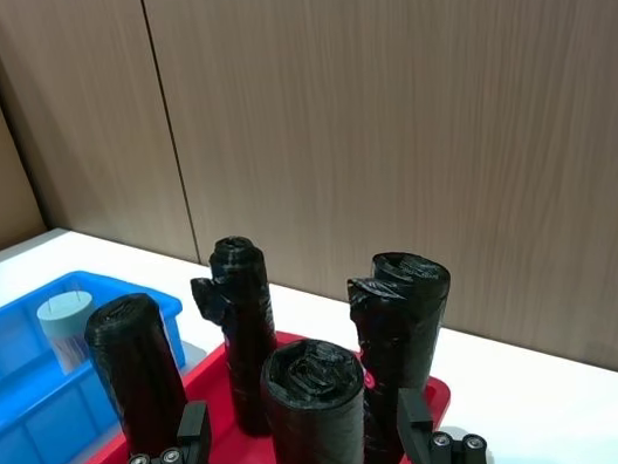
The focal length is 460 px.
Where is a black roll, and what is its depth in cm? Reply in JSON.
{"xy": [311, 377], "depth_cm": 19.5}
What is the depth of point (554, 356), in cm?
42.9
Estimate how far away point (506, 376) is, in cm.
41.2
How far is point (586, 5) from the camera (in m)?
0.308
